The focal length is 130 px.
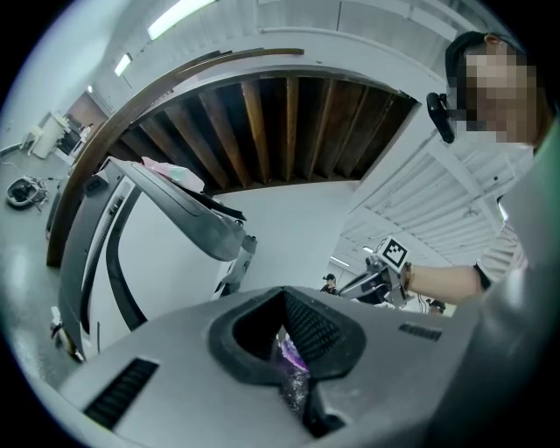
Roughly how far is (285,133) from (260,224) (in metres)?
1.009

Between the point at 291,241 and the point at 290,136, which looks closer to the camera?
the point at 290,136

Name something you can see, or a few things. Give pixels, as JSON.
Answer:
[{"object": "purple scrap", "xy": [292, 352]}]

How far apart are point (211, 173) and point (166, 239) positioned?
1.304 metres

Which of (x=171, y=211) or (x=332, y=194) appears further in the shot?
(x=332, y=194)

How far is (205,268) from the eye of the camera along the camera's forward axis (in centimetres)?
31.4

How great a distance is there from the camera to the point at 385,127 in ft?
2.999

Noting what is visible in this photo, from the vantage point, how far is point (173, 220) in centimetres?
26.2

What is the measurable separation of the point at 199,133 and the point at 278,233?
1288 mm

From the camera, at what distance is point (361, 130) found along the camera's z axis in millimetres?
1000

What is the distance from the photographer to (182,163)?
111.3 cm

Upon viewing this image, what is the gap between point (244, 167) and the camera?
4.680 feet

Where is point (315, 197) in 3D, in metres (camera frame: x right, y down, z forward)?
(0.451, -0.318, 1.653)

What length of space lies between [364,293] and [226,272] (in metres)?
0.445

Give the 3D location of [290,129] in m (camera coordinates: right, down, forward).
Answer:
(0.087, -0.766, 0.965)

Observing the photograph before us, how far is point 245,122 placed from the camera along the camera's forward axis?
2.775ft

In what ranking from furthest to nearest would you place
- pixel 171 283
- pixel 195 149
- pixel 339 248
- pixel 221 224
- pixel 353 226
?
pixel 339 248, pixel 353 226, pixel 195 149, pixel 221 224, pixel 171 283

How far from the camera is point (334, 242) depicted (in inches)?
60.65
